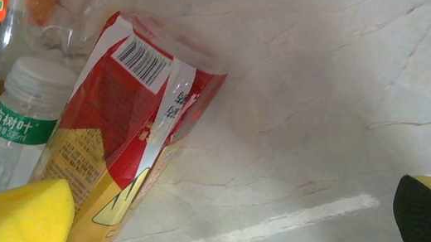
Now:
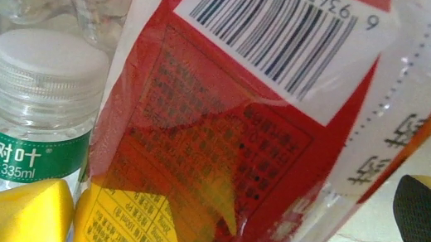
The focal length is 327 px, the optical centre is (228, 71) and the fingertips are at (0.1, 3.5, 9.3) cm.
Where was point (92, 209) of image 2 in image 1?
[63, 140]
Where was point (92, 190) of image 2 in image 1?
[65, 131]
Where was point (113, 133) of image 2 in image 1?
[78, 104]
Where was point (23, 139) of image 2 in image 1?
[24, 116]
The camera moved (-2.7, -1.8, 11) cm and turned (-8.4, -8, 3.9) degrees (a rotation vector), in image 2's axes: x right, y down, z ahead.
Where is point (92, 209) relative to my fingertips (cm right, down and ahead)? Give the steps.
Match in image 1: (63, 140)
Lens distortion: small
Corrected for the turn = (63, 140) rotated by (8.4, 8, -3.9) degrees = (123, 97)
Parallax in y = 97 - 209 = -112 px
Pixels from centre = 97 - 71 = 26 px
Depth = (focal length * move down - pixels from centre * move ahead) / parallax = (327 * (-1.8) - 26 * 11) / (-112) = (-588.6 - 286) / (-112) = -874.6 / (-112) = 7.8 cm
Right of the camera = (x - centre x) * depth / focal length = (92 - 228) * 7.8 / 327 = -3.2 cm
Down from the camera = (y - centre y) * depth / focal length = (209 - 71) * 7.8 / 327 = 3.3 cm
Offset = (right, down, depth) - fingertips = (-3.2, 3.3, 7.8) - (0.1, 3.5, 9.3) = (-3.3, -0.2, -1.5) cm
Would the fingertips close on that exact spot? maybe
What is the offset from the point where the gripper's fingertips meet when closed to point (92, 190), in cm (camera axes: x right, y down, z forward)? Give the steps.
Match in image 1: (65, 131)
Lens distortion: small
Corrected for the turn = (65, 131) rotated by (8.4, 8, -3.9) degrees = (123, 89)
Parallax in y = 89 - 190 = -101 px
Pixels from centre = 89 - 71 = 18 px
Depth = (focal length * move down - pixels from centre * move ahead) / parallax = (327 * (-1.8) - 18 * 11) / (-101) = (-588.6 - 198) / (-101) = -786.6 / (-101) = 7.8 cm
Right of the camera = (x - centre x) * depth / focal length = (92 - 228) * 7.8 / 327 = -3.2 cm
Down from the camera = (y - centre y) * depth / focal length = (190 - 71) * 7.8 / 327 = 2.8 cm
Offset = (right, down, depth) - fingertips = (-3.2, 2.8, 7.8) - (0.1, 3.5, 9.3) = (-3.3, -0.7, -1.5) cm
Would the fingertips close on that exact spot? maybe
